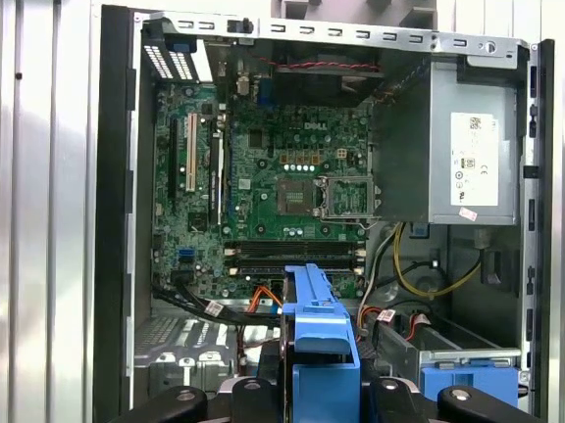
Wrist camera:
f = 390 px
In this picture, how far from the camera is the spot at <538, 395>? Depth: 31.9 cm.
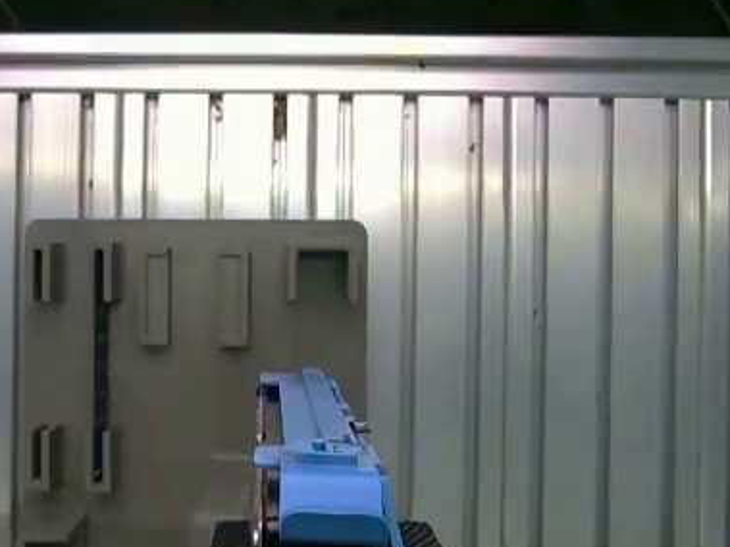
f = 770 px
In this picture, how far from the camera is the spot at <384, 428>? Depth: 47.1 cm.
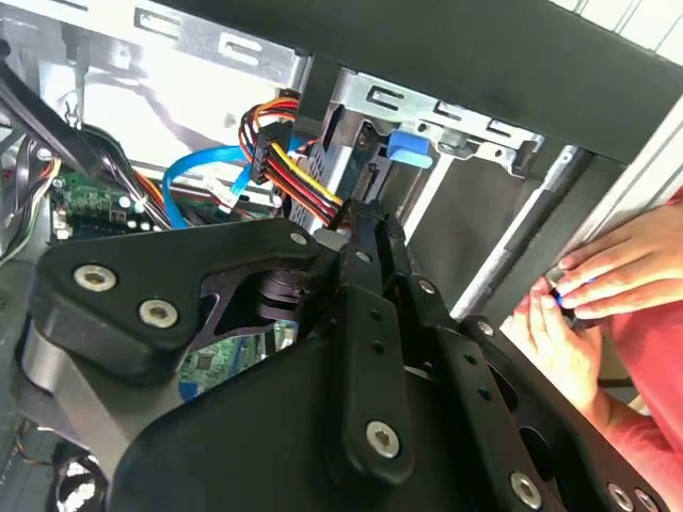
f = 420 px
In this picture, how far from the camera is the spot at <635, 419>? Depth: 64.9 cm.
